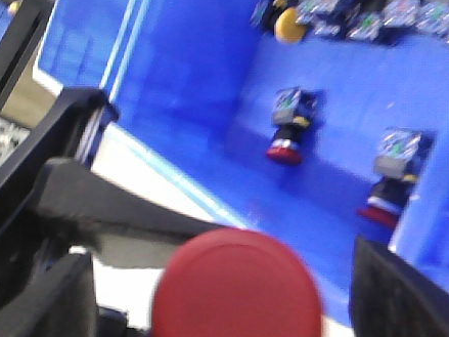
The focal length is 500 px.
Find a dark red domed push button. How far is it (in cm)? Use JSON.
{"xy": [237, 308], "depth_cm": 11.1}
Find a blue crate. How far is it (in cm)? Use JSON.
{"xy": [193, 78], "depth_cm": 61.2}
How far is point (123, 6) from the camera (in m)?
1.020
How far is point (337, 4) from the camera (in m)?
0.463
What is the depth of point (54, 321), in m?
0.091
